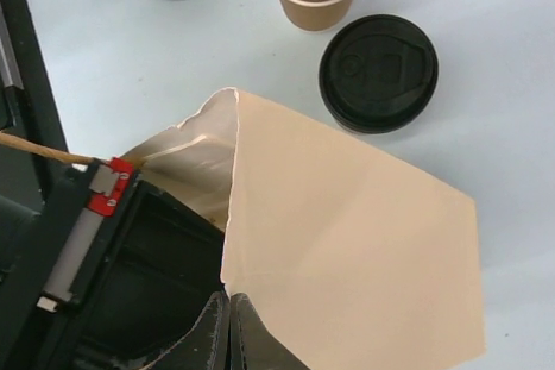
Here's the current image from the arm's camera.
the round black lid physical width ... 0.088m
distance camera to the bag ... 0.215m
